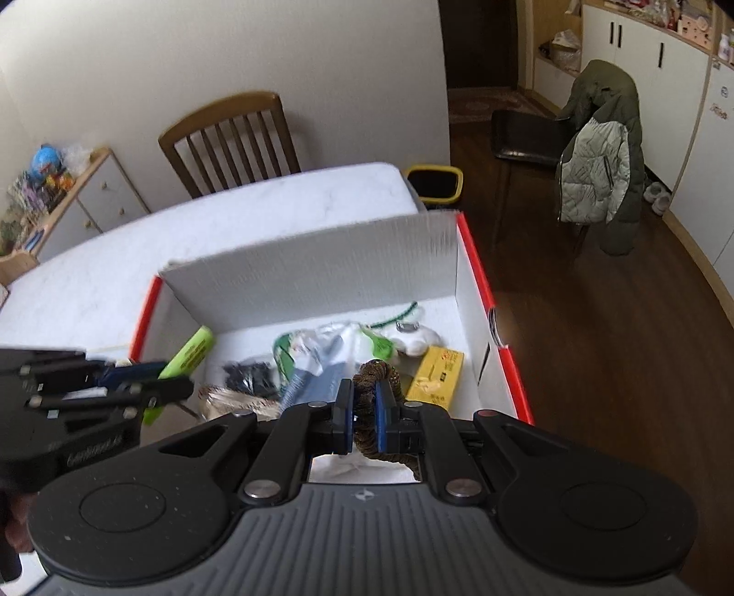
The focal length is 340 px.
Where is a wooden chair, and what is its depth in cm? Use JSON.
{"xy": [234, 138], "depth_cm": 98.9}
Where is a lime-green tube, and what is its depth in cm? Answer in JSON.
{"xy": [188, 355], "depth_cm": 20.8}
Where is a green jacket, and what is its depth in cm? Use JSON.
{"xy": [597, 156], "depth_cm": 81.1}
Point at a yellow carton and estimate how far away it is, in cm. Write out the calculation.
Position in the image: (436, 378)
Edges: (417, 371), (458, 382)
Span in the image = sqrt((458 - 417)^2 + (382 - 371)^2) = 42 px
Real span: about 3.2 cm
Depth = focal length * real span / span in the image = 340 * 3.2 / 42 = 25.9 cm
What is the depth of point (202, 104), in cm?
95.0
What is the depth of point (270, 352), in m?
0.34
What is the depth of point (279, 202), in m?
0.49
